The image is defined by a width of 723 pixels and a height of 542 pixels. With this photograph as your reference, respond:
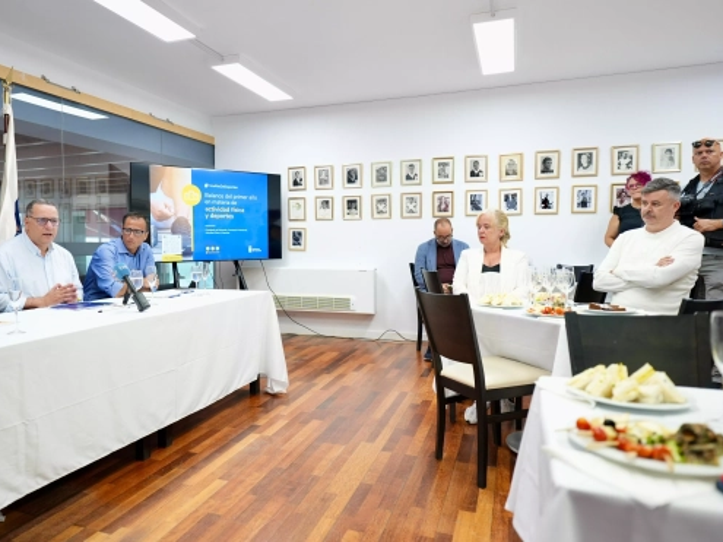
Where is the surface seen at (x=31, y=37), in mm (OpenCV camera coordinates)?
(-2693, -1907, 3893)

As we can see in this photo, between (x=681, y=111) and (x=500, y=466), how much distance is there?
14.0 ft

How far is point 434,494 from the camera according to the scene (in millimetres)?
2373

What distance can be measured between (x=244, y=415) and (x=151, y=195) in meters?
2.91

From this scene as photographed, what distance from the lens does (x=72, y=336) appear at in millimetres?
2113

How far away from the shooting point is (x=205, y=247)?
5.63 meters

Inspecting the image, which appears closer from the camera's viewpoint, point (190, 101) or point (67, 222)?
point (67, 222)

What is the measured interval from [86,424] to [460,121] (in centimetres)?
491

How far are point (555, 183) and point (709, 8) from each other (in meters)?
2.02

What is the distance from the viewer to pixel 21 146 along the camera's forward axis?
3.99m

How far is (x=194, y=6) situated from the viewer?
11.3ft

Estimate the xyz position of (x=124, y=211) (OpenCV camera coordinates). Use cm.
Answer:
(-252, -64, 516)

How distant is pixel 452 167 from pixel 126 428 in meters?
4.52

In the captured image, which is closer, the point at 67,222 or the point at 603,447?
the point at 603,447

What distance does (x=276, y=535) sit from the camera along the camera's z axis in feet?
6.57

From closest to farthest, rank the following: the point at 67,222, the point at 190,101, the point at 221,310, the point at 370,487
the point at 370,487
the point at 221,310
the point at 67,222
the point at 190,101

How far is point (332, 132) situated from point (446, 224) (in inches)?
78.5

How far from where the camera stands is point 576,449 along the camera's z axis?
0.91 metres

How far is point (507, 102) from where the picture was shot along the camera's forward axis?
563 centimetres

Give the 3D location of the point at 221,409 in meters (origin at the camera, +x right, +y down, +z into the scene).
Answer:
(-1.00, 0.98, 3.49)

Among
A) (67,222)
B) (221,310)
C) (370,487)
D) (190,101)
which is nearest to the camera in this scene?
(370,487)

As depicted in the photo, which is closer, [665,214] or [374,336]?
[665,214]

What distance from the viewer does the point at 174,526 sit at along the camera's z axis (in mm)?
2036
